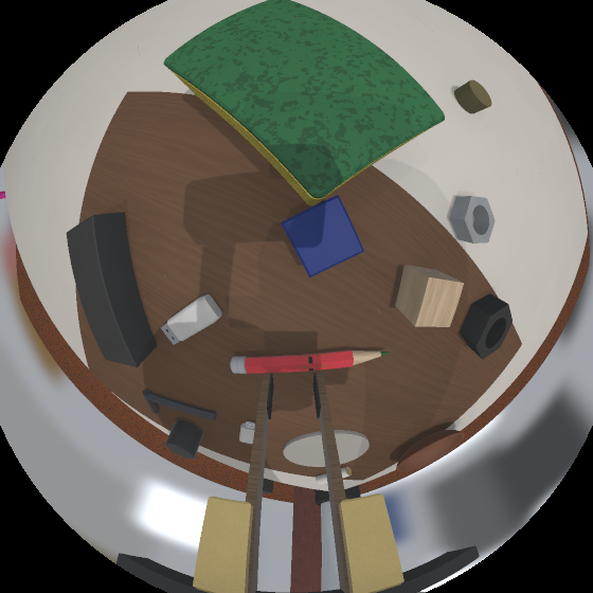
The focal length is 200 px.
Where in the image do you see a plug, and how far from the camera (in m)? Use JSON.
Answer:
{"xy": [192, 319], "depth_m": 0.102}

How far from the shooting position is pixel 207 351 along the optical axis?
11.8 centimetres

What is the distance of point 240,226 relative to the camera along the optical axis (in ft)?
0.30

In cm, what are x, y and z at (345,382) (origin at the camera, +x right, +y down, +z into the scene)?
(3.3, 5.9, 12.5)

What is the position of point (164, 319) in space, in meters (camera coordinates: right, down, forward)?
(-0.086, 0.015, 0.111)

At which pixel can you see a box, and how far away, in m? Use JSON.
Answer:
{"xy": [110, 288], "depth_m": 0.079}

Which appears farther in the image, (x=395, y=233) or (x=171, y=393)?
(x=171, y=393)

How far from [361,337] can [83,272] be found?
17.5cm

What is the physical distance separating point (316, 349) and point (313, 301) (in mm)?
31

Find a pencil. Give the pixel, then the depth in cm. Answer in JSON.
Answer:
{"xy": [302, 361], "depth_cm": 10.8}

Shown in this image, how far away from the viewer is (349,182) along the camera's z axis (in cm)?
8.2

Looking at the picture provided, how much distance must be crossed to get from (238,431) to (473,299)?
0.731ft

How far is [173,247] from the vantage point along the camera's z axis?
0.308 ft

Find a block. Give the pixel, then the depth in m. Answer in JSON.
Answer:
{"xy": [323, 235], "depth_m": 0.069}

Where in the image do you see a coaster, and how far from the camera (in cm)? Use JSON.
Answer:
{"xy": [312, 452], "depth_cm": 16.0}

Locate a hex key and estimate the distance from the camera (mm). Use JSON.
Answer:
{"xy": [176, 406], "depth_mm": 136}

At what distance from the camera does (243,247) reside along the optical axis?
3.71 inches

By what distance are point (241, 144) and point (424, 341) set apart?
156 mm

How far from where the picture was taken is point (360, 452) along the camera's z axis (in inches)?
6.42

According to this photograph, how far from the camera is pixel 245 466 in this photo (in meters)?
0.19

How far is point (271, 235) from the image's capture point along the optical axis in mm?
92

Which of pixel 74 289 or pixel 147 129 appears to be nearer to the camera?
pixel 147 129
